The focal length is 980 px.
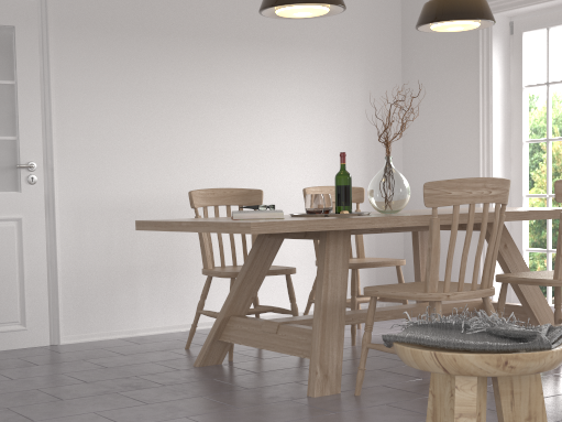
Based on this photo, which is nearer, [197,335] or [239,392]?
[239,392]

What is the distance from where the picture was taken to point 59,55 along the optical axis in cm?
571

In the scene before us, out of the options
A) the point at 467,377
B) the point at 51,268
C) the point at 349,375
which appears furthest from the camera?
the point at 51,268

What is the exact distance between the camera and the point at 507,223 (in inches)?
265

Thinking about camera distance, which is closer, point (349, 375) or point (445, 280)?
point (445, 280)

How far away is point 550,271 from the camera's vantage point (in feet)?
15.6

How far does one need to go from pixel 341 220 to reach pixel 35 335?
91.4 inches

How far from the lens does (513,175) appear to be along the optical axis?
673 centimetres

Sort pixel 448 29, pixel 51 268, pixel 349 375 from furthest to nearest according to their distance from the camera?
pixel 51 268 > pixel 448 29 > pixel 349 375

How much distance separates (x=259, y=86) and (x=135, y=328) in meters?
1.81

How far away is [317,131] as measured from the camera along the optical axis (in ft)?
22.4

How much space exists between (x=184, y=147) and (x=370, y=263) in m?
1.46

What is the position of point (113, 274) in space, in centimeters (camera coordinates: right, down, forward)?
(-102, 39, 590)

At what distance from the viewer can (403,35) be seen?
726 centimetres

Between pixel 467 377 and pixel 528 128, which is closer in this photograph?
pixel 467 377

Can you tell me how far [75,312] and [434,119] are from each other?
2.91m

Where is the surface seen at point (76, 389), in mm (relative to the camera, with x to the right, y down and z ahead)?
(-924, 805, 4322)

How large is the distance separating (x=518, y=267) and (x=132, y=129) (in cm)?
244

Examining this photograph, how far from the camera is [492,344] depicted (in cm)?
238

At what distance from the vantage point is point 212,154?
6.33 m

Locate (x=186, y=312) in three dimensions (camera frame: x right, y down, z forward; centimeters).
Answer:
(-61, 65, 621)

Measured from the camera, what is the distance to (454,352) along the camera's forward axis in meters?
2.40

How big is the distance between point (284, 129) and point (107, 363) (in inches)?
90.9
